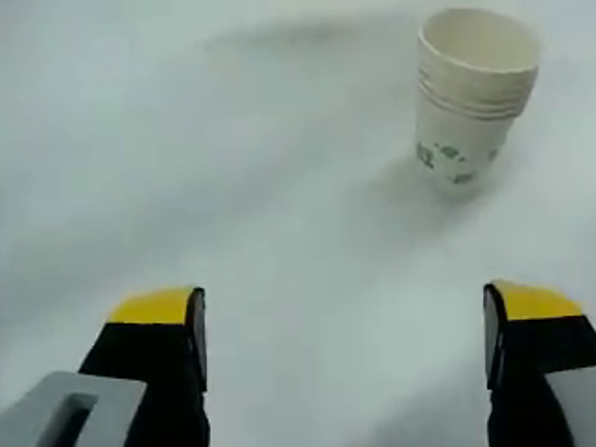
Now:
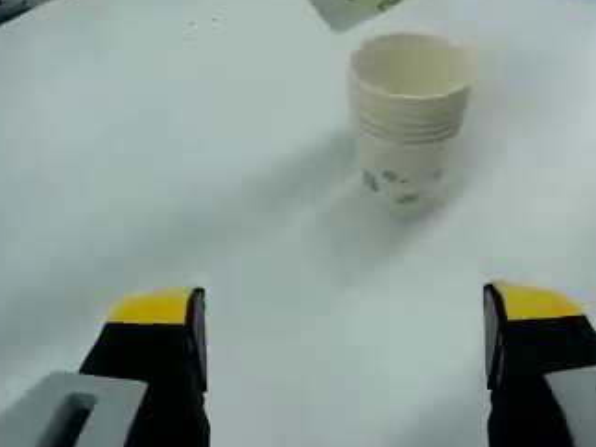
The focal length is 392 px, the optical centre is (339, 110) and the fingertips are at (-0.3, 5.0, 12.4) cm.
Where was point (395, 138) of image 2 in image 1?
[461, 111]
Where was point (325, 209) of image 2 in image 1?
[366, 185]
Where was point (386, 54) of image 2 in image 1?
[459, 26]
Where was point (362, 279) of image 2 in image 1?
[399, 258]
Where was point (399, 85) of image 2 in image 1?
[473, 57]
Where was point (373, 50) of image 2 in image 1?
[444, 21]
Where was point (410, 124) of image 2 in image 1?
[479, 99]
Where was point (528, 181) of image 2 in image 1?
[570, 172]
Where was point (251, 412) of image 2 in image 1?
[259, 385]
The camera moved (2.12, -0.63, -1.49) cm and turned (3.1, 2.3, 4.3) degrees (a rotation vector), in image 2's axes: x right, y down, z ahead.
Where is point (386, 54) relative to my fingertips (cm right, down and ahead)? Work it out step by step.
In image 1: (459, 26)
Lens distortion: too large to triangulate
Estimated depth ≈ 25.1 cm
Right of the camera = (x − centre x) × depth ÷ focal length = (386 − 339) × 25.1 ÷ 392 = 3.0 cm
Down from the camera = (y − centre y) × depth ÷ focal length = (54 − 110) × 25.1 ÷ 392 = -3.6 cm
From the fingertips = (right, down, depth) − fingertips = (3.0, -3.6, 25.1) − (-0.3, 5.0, 12.4) = (3.3, -8.6, 12.7) cm
Between the fingers? no
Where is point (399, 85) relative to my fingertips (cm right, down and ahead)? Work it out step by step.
In image 1: (473, 57)
Lens distortion: too large to triangulate
Estimated depth ≈ 25.8 cm
Right of the camera = (x − centre x) × depth ÷ focal length = (399 − 339) × 25.8 ÷ 392 = 3.9 cm
Down from the camera = (y − centre y) × depth ÷ focal length = (85 − 110) × 25.8 ÷ 392 = -1.6 cm
From the fingertips = (right, down, depth) − fingertips = (3.9, -1.6, 25.8) − (-0.3, 5.0, 12.4) = (4.2, -6.6, 13.4) cm
Between the fingers? no
